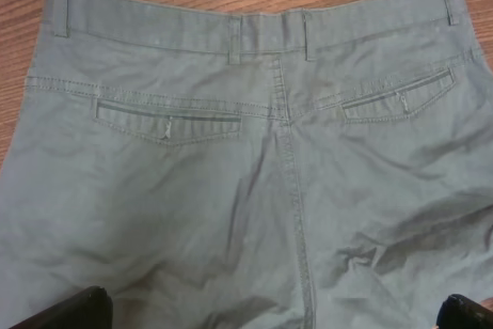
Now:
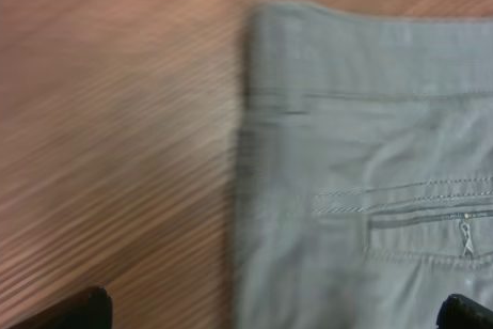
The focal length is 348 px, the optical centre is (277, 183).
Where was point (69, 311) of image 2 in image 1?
on the gripper
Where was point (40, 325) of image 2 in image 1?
on the gripper
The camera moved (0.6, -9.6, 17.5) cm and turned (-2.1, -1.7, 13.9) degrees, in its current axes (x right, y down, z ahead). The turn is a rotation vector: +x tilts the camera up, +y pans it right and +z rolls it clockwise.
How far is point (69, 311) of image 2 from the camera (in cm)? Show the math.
Match in image 1: it moves with the camera, so can't triangulate
Depth by eye ≈ 7.7 cm
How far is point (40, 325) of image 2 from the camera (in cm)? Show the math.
Match in image 1: it moves with the camera, so can't triangulate
Depth by eye ≈ 6.9 cm
